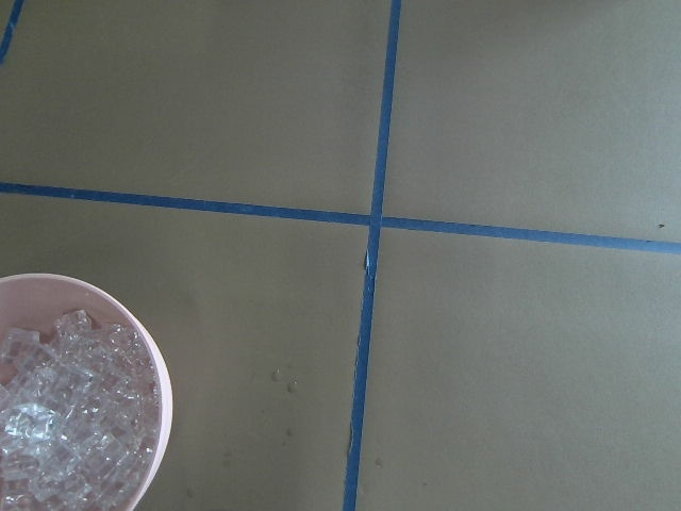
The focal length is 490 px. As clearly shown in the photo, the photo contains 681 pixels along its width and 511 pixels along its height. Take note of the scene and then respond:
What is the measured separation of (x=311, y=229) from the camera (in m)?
0.458

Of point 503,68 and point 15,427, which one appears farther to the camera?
point 503,68

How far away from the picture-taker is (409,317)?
0.436 meters

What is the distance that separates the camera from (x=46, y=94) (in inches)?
19.58

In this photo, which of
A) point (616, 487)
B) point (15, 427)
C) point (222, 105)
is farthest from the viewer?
point (222, 105)

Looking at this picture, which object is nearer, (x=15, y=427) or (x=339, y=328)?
(x=15, y=427)

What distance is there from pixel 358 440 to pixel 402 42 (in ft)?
1.273

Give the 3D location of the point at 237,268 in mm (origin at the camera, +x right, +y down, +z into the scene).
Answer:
(-95, 14, 450)

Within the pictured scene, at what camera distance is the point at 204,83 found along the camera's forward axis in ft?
1.631

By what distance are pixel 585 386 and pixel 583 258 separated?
0.114 meters

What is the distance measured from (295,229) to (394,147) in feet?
0.411

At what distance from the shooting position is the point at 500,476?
40.3 centimetres

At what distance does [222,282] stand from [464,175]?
247 mm

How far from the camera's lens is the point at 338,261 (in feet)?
1.476

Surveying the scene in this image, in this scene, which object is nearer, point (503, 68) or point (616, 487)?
point (616, 487)

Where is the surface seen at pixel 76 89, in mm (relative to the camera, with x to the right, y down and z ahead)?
(-269, -166, 498)

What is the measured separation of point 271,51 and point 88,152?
0.682 ft

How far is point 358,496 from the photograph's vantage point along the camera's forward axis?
0.401 meters

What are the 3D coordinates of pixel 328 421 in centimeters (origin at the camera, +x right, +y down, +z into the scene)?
(-1.1, 14.1, 41.6)

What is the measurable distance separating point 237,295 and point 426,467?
218mm

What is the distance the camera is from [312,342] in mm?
432

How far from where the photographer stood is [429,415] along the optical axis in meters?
0.416

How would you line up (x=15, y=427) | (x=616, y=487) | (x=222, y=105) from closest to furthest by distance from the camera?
(x=15, y=427) < (x=616, y=487) < (x=222, y=105)
